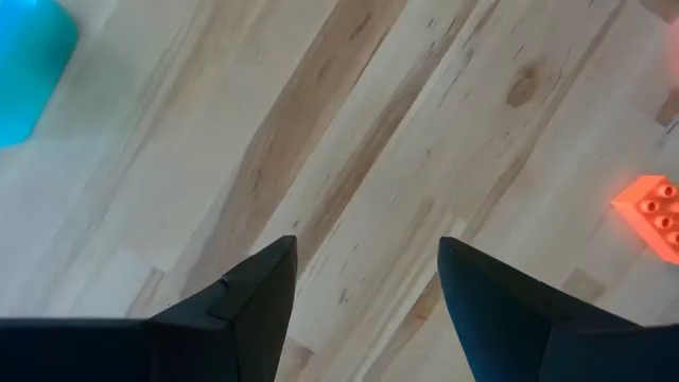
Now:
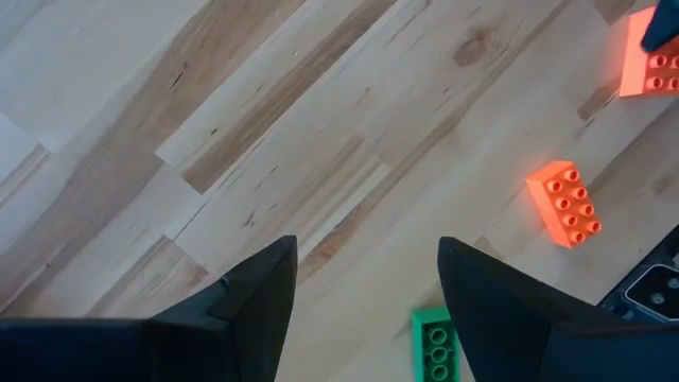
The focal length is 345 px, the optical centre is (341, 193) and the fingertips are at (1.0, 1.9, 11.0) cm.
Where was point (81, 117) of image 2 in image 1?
[182, 236]
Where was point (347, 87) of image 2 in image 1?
[408, 155]
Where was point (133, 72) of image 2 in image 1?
[217, 189]
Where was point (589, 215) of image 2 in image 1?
out of view
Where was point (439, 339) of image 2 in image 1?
out of view
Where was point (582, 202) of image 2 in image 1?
out of view
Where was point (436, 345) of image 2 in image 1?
out of view
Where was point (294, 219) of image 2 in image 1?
[385, 287]
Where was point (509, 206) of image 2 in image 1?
[599, 232]
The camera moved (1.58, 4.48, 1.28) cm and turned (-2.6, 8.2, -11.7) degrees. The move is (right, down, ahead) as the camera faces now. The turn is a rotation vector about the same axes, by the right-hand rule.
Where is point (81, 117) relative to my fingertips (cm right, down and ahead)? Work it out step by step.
Match in image 1: (182, 236)
Lens distortion: small
With the camera's turn undone = (182, 236) rotated by (2.6, -8.2, 11.7) degrees = (114, 182)
Parallax in y = 182 - 117 = 65 px
Pixels from centre = 182 - 193 = -11 px
Depth = (focal length * move down - pixels from centre * move ahead) / parallax = (345 * 4.48 - (-11) * 1.28) / 65 = (1545.6 - (-14.08)) / 65 = 1559.68 / 65 = 24.0 cm
Right of the camera ~ -18.4 cm
Down from the camera ~ -5.4 cm
From the fingertips = (right, down, depth) - fingertips = (-18.4, -5.4, 24.0) - (1.0, 1.9, 11.0) = (-19.4, -7.3, 13.0) cm
Is that point where the fingertips would close? no
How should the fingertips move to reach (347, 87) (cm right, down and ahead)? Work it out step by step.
Match in image 1: (408, 155)
Lens distortion: small
With the camera's turn undone = (408, 155) rotated by (2.6, -8.2, 11.7) degrees = (366, 149)
Parallax in y = 149 - 87 = 62 px
Pixels from centre = 149 - 193 = -44 px
Depth = (focal length * move down - pixels from centre * move ahead) / parallax = (345 * 4.48 - (-44) * 1.28) / 62 = (1545.6 - (-56.32)) / 62 = 1601.92 / 62 = 25.8 cm
Right of the camera = (x - centre x) * depth / focal length = (347 - 341) * 25.8 / 345 = 0.4 cm
Down from the camera = (y - centre y) * depth / focal length = (87 - 193) * 25.8 / 345 = -7.9 cm
From the fingertips = (right, down, depth) - fingertips = (0.4, -7.9, 25.8) - (1.0, 1.9, 11.0) = (-0.6, -9.8, 14.8) cm
Is that point where the fingertips would close? no
